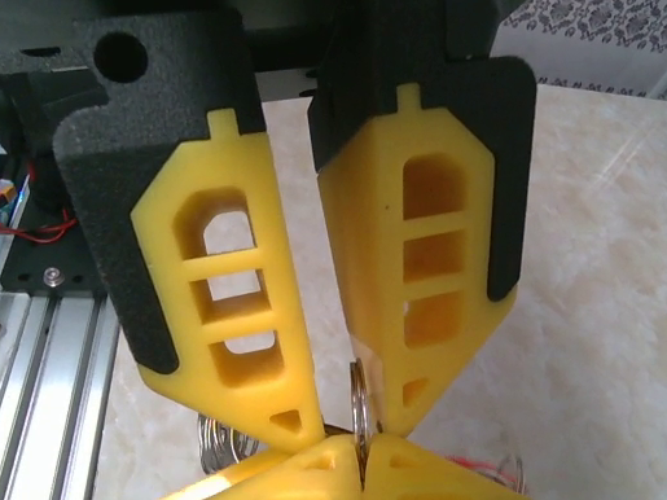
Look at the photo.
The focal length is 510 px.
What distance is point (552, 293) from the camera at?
About 45.4 centimeters.
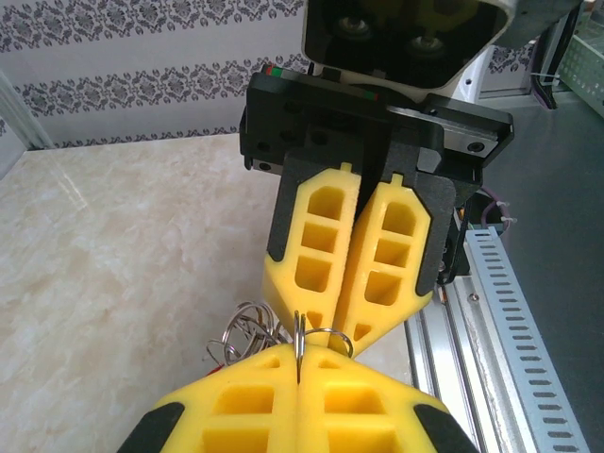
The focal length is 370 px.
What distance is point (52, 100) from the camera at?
About 75.5 centimeters.
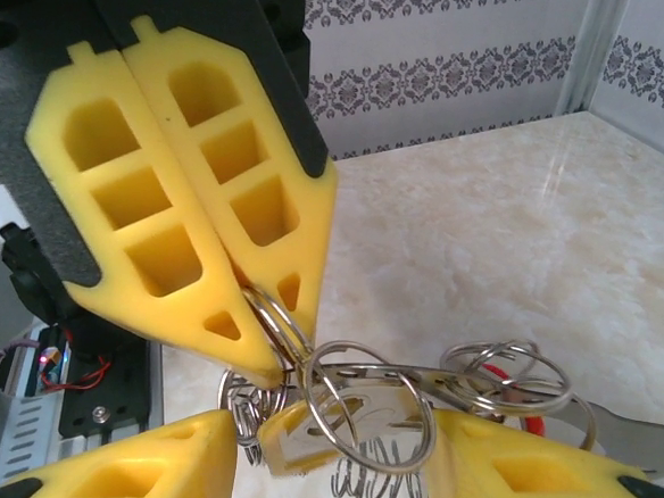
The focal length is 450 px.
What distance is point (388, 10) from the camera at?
About 63.1 centimeters.
